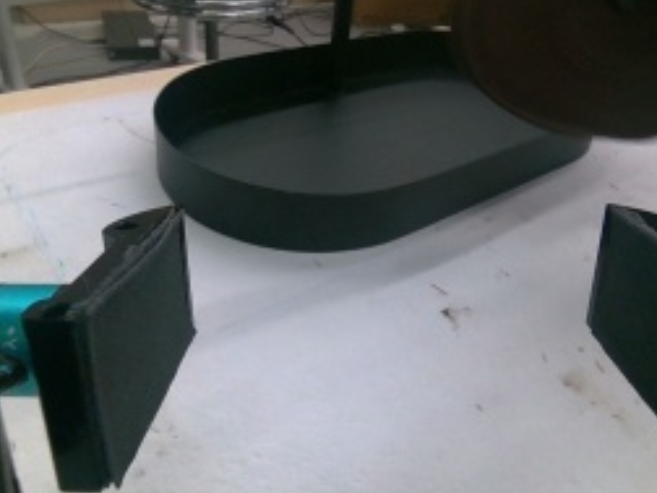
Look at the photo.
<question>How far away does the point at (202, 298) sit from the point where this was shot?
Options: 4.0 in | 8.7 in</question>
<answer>8.7 in</answer>
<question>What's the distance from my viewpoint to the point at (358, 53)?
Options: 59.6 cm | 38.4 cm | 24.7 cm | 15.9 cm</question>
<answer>38.4 cm</answer>
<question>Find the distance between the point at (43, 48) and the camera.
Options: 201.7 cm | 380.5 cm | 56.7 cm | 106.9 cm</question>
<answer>201.7 cm</answer>
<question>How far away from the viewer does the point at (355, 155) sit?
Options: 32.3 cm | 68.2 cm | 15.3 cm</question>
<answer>32.3 cm</answer>
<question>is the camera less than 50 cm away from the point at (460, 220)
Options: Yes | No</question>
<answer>Yes</answer>
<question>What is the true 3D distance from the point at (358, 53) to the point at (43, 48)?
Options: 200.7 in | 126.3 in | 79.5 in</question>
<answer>79.5 in</answer>
